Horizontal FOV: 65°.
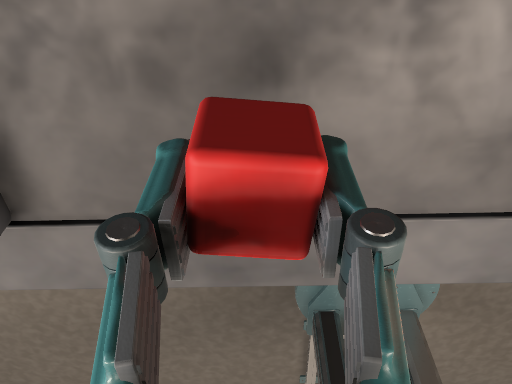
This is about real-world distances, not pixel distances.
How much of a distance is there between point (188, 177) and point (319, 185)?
35 mm

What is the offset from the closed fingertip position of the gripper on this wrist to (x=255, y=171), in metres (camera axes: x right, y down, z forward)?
(0.001, -0.004, -0.033)

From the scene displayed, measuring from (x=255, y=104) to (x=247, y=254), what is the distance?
4.7 cm

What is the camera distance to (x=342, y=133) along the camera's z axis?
0.689ft

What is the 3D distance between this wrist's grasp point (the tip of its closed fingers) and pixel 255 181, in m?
0.031

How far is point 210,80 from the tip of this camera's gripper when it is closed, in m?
0.080

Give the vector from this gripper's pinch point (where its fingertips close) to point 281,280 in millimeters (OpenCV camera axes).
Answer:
(19, 61, 136)

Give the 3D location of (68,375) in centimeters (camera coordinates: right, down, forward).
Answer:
(-92.7, 90.7, 199.4)

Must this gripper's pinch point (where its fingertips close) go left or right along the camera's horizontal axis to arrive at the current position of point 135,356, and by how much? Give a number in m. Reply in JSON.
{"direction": "left", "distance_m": 0.022}

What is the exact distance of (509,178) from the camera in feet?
0.745

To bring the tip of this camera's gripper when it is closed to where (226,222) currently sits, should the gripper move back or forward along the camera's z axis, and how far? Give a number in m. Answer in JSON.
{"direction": "back", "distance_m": 0.022}

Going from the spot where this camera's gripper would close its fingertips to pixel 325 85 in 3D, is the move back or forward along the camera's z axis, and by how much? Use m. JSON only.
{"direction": "forward", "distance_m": 0.058}

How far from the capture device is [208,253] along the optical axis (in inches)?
4.80

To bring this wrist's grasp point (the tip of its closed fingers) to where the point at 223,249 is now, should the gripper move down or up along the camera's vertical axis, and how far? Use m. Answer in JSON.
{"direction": "down", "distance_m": 0.018}

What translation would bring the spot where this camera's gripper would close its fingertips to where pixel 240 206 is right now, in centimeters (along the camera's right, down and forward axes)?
(-0.3, 0.5, -2.6)

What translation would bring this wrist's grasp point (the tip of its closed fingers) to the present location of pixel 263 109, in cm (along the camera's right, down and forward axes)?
(0.4, -2.4, -1.2)

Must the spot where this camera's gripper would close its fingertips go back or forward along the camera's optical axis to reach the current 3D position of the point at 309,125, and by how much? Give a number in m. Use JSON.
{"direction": "back", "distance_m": 0.018}

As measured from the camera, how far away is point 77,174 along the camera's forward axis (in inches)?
8.92

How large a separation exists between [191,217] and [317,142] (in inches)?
1.61

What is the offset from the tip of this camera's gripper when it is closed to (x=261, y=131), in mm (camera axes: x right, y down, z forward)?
(3, -16, -24)
